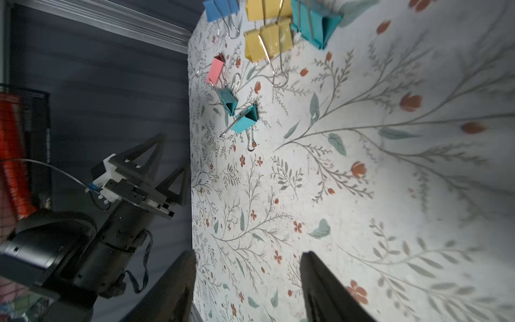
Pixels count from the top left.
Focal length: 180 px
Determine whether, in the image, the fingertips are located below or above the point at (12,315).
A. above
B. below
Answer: A
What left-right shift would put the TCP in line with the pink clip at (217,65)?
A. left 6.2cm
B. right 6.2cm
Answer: A
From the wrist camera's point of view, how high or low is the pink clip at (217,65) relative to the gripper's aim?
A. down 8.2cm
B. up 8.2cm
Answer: B
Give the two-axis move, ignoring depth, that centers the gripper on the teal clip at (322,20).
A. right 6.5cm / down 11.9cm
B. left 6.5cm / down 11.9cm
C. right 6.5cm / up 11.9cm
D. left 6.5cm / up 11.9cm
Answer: C
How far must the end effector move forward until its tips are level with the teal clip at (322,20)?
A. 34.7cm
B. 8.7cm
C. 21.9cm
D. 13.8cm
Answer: D
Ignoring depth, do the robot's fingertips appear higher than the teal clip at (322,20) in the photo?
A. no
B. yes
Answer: A
